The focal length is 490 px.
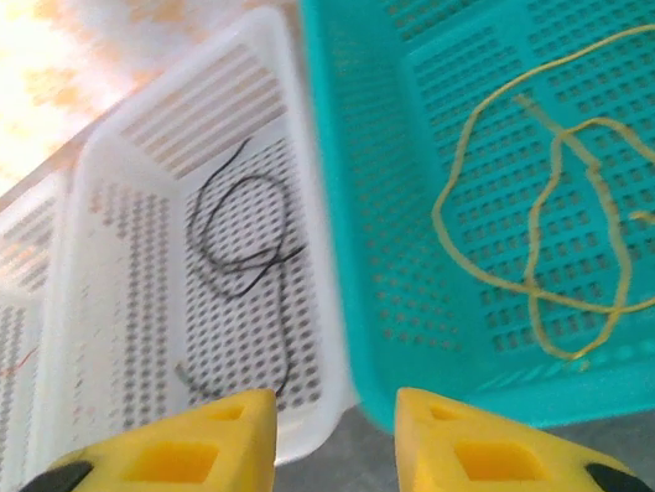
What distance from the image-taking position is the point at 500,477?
73mm

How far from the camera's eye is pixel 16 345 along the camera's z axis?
602mm

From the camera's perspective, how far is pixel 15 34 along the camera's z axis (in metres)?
0.395

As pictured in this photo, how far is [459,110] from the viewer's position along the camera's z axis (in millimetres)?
371

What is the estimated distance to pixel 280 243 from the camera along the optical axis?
1.395ft

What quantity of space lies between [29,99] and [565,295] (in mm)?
486

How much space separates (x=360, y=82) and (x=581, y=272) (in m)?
0.198

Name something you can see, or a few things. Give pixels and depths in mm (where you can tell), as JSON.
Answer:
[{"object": "thin yellow cable", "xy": [620, 288]}, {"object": "teal basket", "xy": [328, 184], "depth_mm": 284}, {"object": "black cable", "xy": [203, 237]}]

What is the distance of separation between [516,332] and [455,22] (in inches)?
10.25

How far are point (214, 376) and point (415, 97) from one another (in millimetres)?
291

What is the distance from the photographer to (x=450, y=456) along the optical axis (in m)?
0.067

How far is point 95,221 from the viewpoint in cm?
45.7

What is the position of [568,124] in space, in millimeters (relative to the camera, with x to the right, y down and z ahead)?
(163, -82, 319)

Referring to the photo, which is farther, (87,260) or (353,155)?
(87,260)

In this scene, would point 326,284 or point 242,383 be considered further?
point 242,383

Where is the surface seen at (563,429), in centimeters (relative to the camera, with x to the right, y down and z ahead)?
(13.2, 10.2, 27.0)

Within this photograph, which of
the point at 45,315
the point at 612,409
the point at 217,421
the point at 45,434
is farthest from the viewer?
the point at 45,315

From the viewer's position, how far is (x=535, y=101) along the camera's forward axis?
1.110 ft
